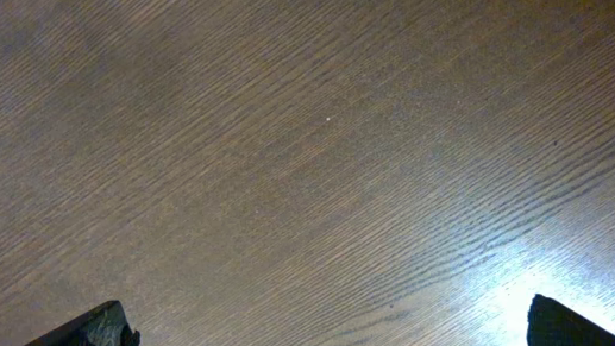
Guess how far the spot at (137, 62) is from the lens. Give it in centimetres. Around 26.8 centimetres
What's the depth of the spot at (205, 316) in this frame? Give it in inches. Around 11.0 inches
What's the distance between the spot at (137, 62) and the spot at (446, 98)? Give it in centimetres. Around 21.5 centimetres
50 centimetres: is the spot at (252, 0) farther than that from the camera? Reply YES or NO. NO
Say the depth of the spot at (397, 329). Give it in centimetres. Around 27.7 centimetres
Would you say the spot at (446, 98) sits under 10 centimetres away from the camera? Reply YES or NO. NO
